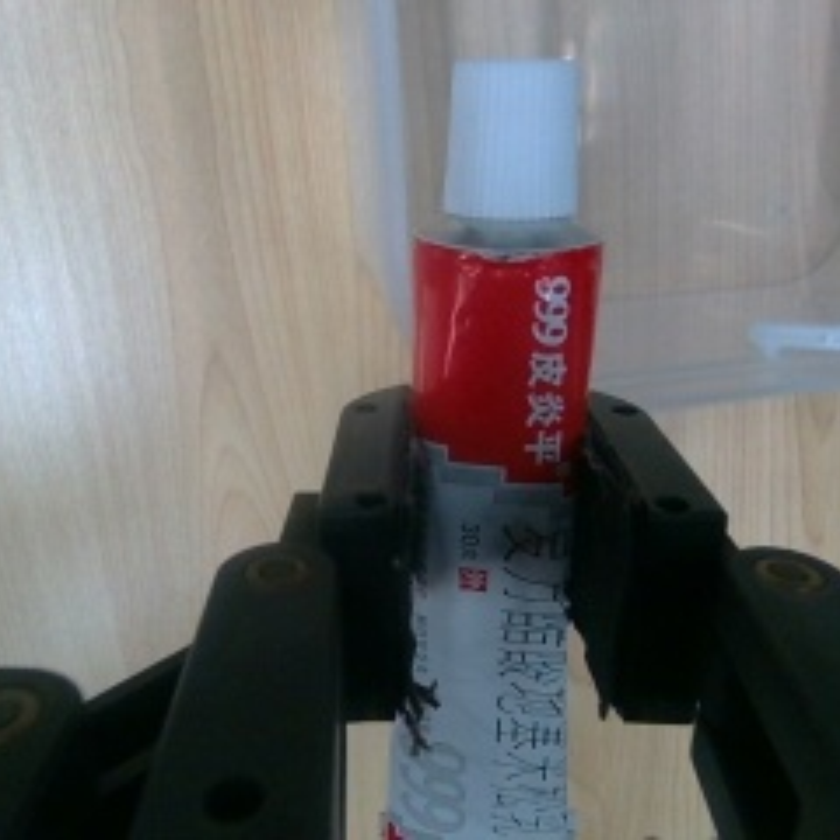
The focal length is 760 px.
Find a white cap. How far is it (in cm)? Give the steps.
Position in the image: (512, 110)
Edges: (510, 61), (510, 218)
Size in the image = 218 - 61 = 157 px
Real size ~ 1.6 cm
Distance = focal length * real size / size in the image = 760 * 1.6 / 157 = 7.7 cm
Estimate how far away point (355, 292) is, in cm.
24.6
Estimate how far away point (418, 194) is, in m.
0.241
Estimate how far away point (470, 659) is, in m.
0.093
